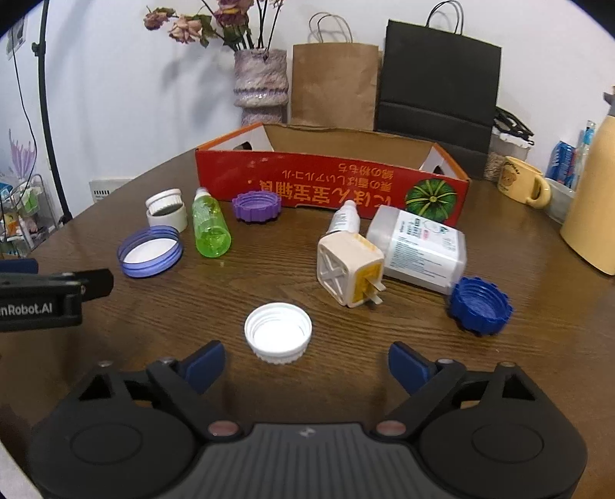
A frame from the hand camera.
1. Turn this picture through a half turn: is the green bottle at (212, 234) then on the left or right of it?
right
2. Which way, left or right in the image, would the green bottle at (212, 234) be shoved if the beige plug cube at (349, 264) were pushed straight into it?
left
